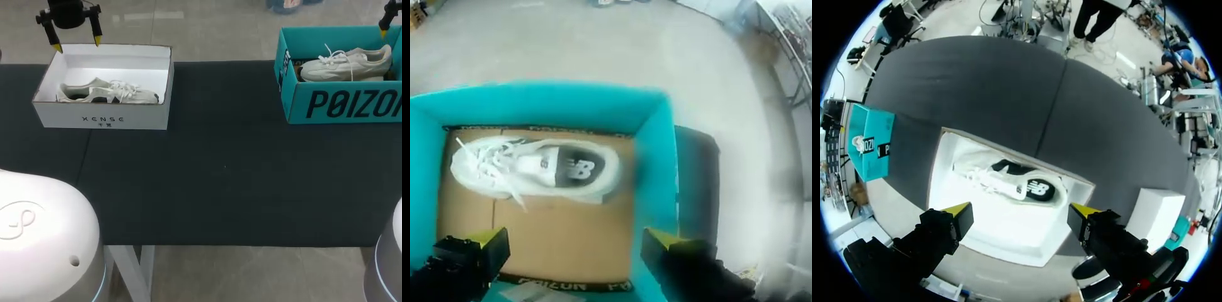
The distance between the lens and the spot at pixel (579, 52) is 1329 mm.
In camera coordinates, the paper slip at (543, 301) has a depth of 190 mm.
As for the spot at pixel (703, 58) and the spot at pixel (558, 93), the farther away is the spot at pixel (703, 58).
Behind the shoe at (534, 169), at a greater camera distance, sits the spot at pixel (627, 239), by 83 mm.
